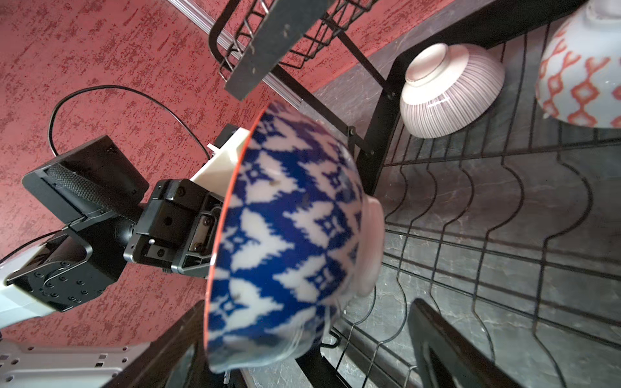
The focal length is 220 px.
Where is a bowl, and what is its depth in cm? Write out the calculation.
Pixel: (453, 76)
Opposite edges: (415, 57), (476, 118)
Apparent span = √((476 − 415)² + (118 − 57)²) = 86 px
Physical span ≈ 9.7 cm
Distance from the camera = focal length × physical span ÷ apparent span = 220 × 9.7 ÷ 86 = 24.8 cm
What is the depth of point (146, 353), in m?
0.069
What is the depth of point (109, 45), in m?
0.583
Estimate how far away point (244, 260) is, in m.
0.060
